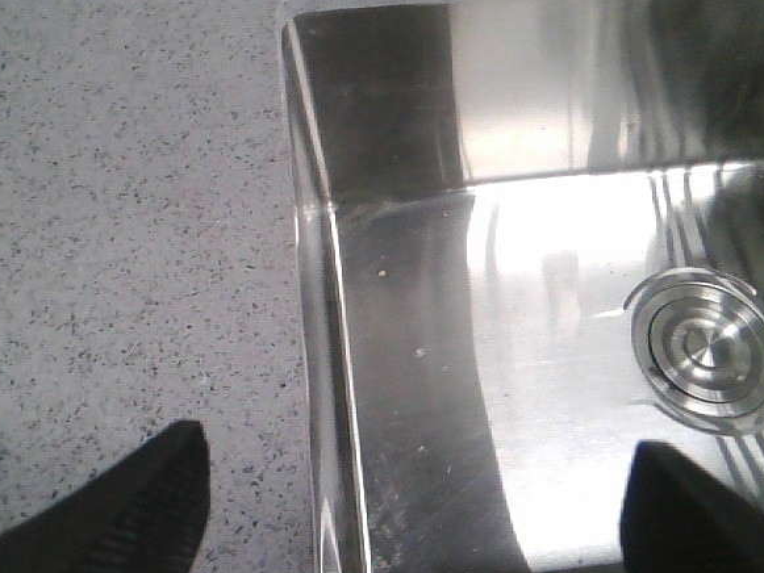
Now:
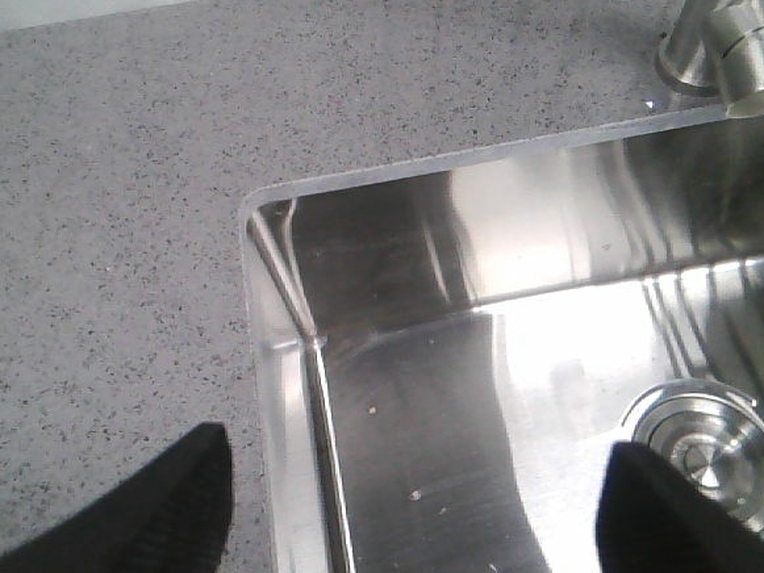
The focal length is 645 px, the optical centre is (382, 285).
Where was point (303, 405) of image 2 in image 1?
[318, 263]
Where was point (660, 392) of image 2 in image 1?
[664, 279]
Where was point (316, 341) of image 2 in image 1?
[330, 203]
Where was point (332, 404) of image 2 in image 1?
[343, 264]
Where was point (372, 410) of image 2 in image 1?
[382, 273]
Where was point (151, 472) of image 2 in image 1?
on the gripper
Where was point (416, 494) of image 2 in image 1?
[420, 352]
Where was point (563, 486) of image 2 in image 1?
[563, 352]
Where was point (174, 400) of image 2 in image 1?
[208, 189]
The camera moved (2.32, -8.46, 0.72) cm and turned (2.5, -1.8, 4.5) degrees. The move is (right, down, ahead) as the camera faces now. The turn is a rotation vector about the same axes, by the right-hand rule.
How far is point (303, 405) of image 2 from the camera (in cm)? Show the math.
In image 1: (318, 263)
Lens distortion: small
Corrected for the turn = (318, 263) rotated by (-2.5, 1.8, -4.5) degrees = (338, 295)
Shift in y = 295 - 405 = -110 px
Pixels from centre = 295 - 285 = 10 px
Depth = (focal length * move down - pixels from centre * move ahead) / shift = (645 * (-8.46) - 10 * 0.72) / (-110) = (-5456.7 - 7.2) / (-110) = -5463.9 / (-110) = 49.7 cm
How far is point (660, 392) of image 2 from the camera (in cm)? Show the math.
In image 1: (664, 279)
Lens distortion: small
Corrected for the turn = (664, 279) rotated by (-2.5, 1.8, -4.5) degrees = (688, 284)
Shift in y = 284 - 392 = -108 px
Pixels from centre = 284 - 285 = -1 px
Depth = (focal length * move down - pixels from centre * move ahead) / shift = (645 * (-8.46) - (-1) * 0.72) / (-108) = (-5456.7 - (-0.72)) / (-108) = -5455.98 / (-108) = 50.5 cm
